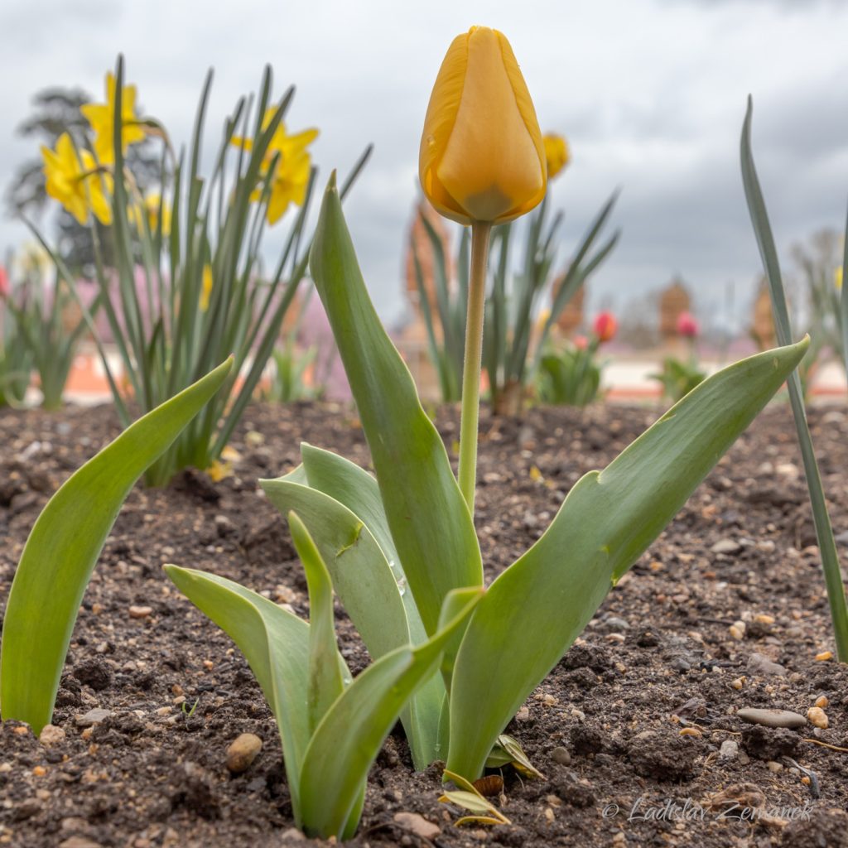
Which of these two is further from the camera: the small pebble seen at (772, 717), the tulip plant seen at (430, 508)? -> I think the small pebble.
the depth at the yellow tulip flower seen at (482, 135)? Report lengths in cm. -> Its depth is about 38.6 cm.
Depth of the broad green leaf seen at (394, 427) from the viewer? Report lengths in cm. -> It's about 39.5 cm away.
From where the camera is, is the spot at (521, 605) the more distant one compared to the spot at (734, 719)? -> no
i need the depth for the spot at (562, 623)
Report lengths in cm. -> Close to 40.4 cm.
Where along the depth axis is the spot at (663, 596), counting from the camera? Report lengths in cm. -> I'd estimate 65.6 cm.
